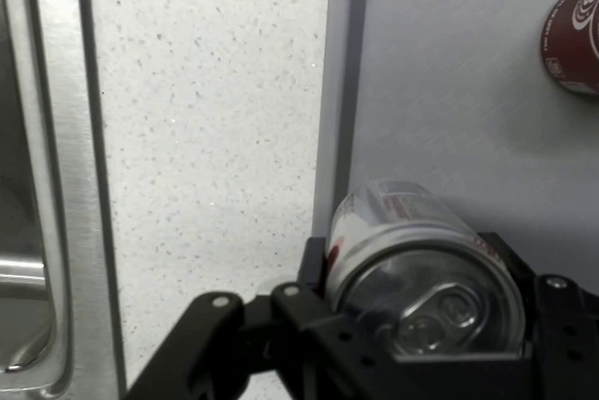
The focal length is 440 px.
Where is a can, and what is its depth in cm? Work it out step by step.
Position in the image: (421, 284)
Endpoints: (328, 267), (506, 267)
Apparent size = 506 - 328 = 178 px
True size ≈ 5.1 cm
Distance = focal length × true size / apparent size = 440 × 5.1 / 178 = 12.6 cm
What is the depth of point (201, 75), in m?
0.26
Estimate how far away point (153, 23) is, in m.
0.25
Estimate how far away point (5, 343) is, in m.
0.34
